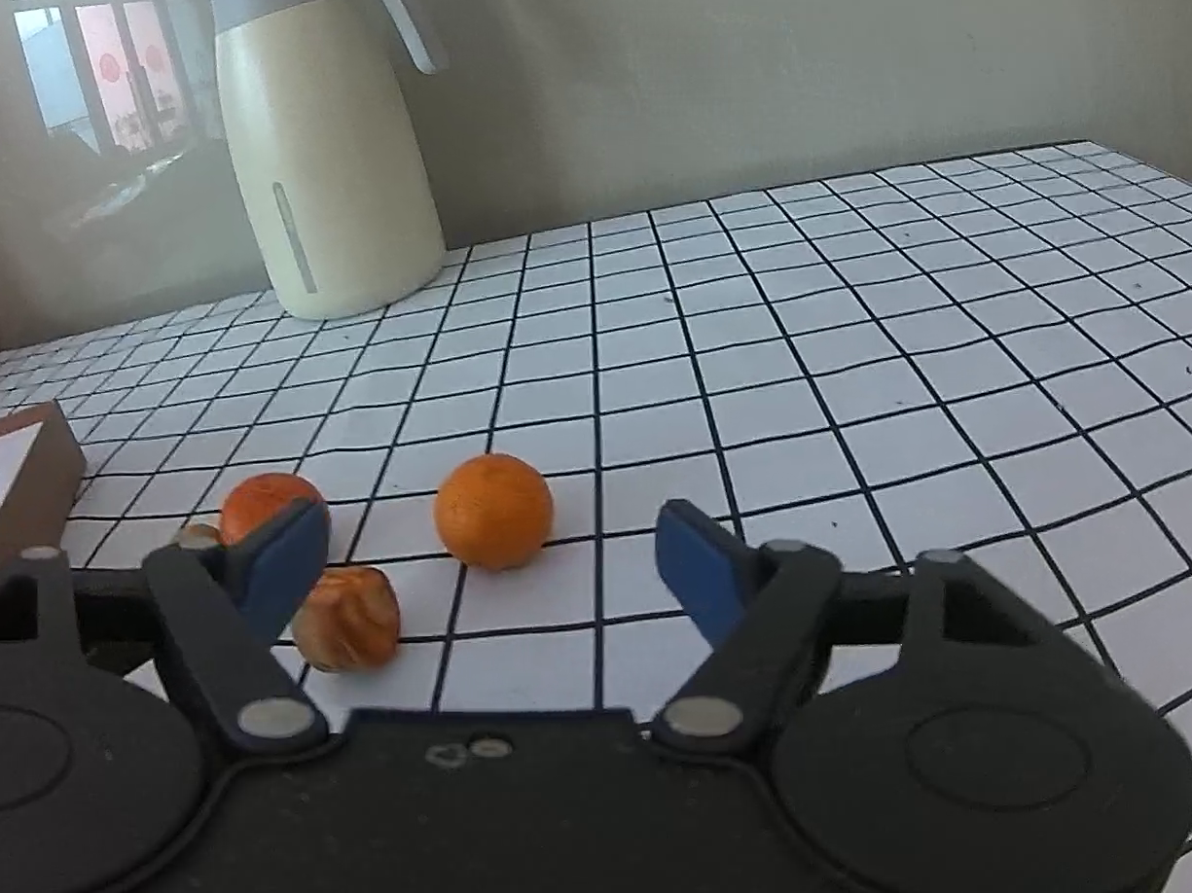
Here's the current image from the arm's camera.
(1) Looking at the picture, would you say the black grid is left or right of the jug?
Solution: right
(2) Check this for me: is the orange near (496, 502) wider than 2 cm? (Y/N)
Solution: Y
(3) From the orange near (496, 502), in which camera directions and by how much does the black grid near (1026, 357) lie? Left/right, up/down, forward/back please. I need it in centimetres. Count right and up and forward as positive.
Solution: +23.1, +4.4, +2.7
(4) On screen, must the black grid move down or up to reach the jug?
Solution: up
